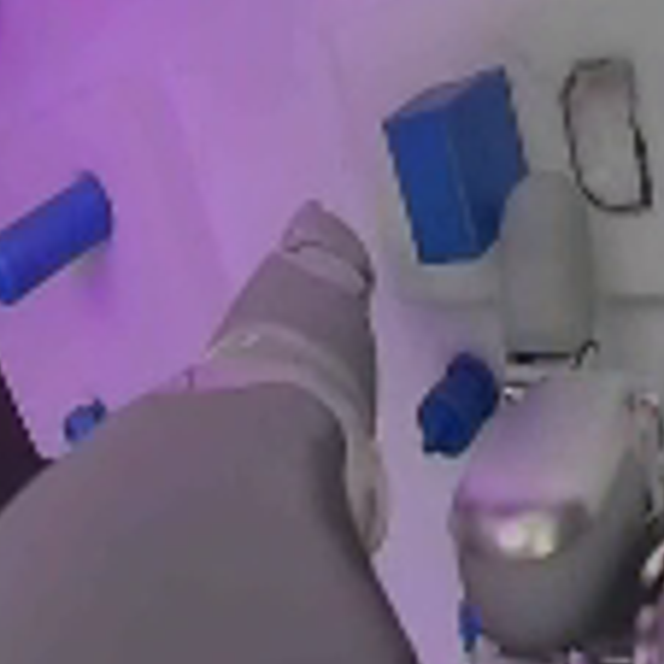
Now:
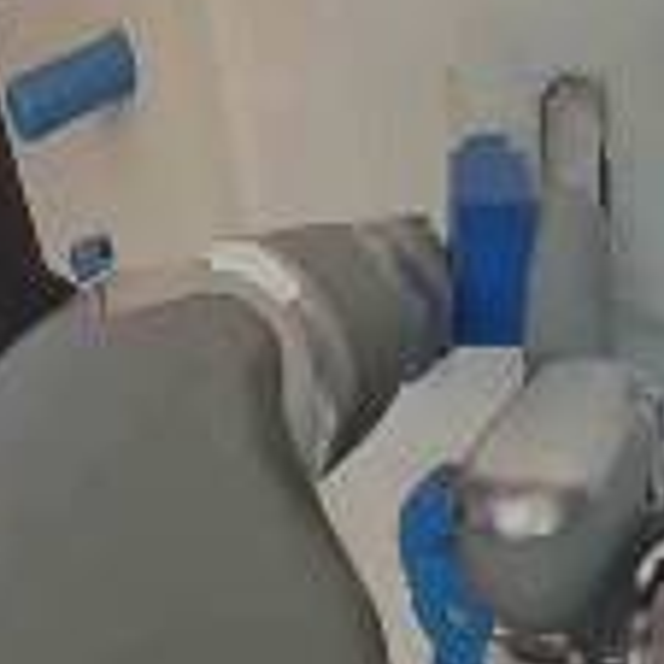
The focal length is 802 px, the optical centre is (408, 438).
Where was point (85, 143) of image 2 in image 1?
[65, 299]
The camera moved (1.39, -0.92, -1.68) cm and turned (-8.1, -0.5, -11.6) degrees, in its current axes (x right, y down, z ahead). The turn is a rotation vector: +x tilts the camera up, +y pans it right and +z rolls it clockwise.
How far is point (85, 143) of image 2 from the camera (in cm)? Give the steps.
Match in image 1: (65, 299)
Lens distortion: too large to triangulate
Depth by eye ≈ 26.2 cm
